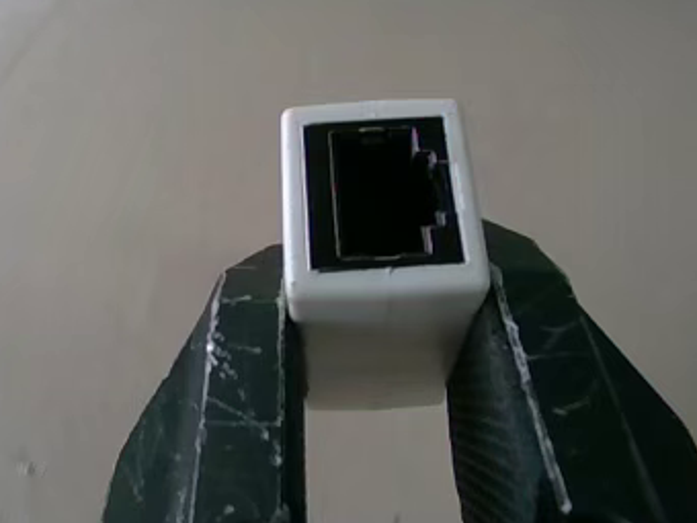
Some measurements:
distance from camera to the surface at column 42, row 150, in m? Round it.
0.15
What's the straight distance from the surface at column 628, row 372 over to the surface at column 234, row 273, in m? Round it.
0.04
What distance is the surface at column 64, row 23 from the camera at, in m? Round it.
0.17
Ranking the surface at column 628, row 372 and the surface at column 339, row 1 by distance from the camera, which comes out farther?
surface at column 339, row 1
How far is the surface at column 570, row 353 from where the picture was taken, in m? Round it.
0.07
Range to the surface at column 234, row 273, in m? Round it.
0.08
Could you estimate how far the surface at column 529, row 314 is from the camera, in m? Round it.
0.07
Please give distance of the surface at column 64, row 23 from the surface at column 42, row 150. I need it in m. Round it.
0.04
